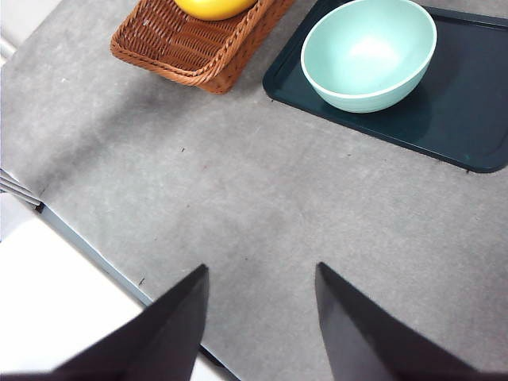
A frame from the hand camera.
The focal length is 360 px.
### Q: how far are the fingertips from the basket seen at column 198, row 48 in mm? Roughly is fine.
About 436 mm

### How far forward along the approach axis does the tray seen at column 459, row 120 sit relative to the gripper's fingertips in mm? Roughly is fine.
About 224 mm

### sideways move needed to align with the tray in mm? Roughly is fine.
182 mm right

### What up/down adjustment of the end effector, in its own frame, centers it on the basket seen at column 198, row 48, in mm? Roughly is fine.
74 mm up

